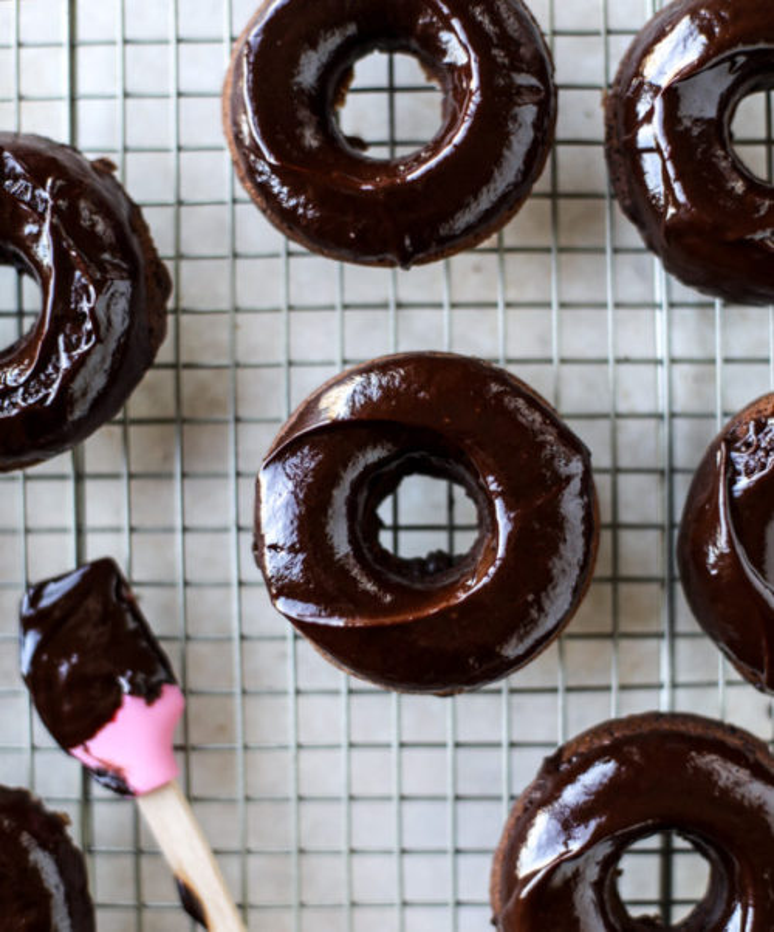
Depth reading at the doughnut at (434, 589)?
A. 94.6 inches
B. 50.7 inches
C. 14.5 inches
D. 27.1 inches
C
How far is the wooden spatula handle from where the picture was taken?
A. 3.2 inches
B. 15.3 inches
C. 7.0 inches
B
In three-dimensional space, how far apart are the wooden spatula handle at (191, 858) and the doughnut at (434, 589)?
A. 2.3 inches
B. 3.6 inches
B
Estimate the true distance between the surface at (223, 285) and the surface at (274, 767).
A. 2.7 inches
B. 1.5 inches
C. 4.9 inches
C
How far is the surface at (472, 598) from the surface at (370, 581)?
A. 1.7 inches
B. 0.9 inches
B
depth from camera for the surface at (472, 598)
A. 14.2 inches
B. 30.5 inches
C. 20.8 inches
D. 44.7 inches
A
